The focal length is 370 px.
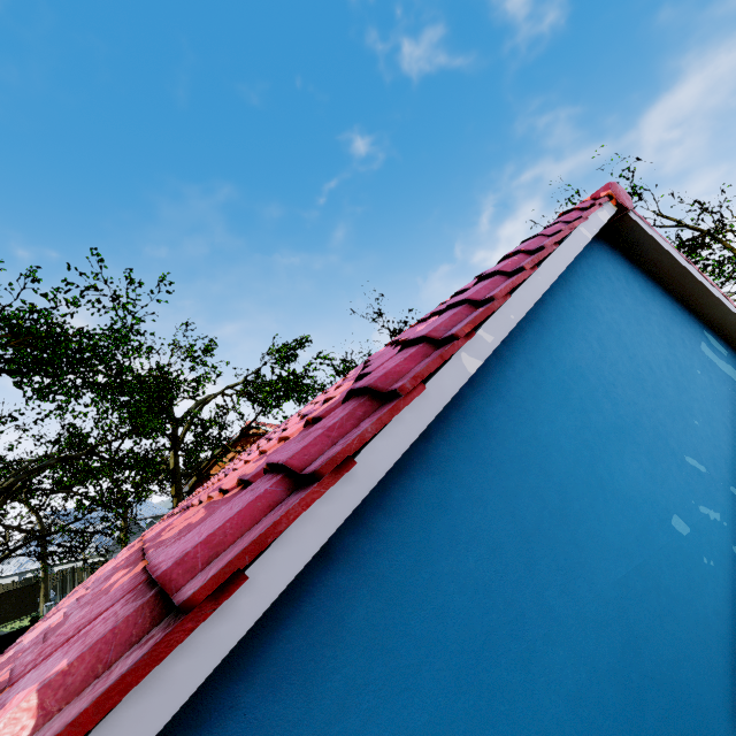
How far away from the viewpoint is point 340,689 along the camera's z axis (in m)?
1.32

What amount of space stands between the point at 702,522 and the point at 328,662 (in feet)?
10.9

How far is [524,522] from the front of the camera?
204cm

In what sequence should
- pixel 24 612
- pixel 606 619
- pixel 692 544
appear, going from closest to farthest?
pixel 606 619
pixel 692 544
pixel 24 612

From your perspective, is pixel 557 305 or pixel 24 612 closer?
pixel 557 305

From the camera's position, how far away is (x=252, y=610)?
3.34ft

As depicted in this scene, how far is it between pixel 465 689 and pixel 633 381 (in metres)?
2.89

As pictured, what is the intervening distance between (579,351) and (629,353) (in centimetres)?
86

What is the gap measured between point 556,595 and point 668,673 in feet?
3.31

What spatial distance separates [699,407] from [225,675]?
4733 mm

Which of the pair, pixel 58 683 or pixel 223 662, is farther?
pixel 223 662

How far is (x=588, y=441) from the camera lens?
103 inches

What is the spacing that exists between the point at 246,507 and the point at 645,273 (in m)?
5.20

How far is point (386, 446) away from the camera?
1417 millimetres

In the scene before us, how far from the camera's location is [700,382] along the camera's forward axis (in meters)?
4.07

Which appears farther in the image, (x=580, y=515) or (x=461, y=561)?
(x=580, y=515)

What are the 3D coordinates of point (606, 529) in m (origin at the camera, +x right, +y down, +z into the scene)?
(1.53, 1.04, 2.37)

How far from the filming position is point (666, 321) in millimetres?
4211

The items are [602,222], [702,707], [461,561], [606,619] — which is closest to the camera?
[461,561]

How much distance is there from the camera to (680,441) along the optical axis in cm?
332

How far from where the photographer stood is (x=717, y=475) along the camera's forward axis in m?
3.45

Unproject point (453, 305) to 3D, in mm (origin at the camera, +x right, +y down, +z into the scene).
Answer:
(536, -392, 2303)

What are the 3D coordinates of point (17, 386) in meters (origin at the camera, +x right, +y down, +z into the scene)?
(-10.23, 0.55, 10.75)
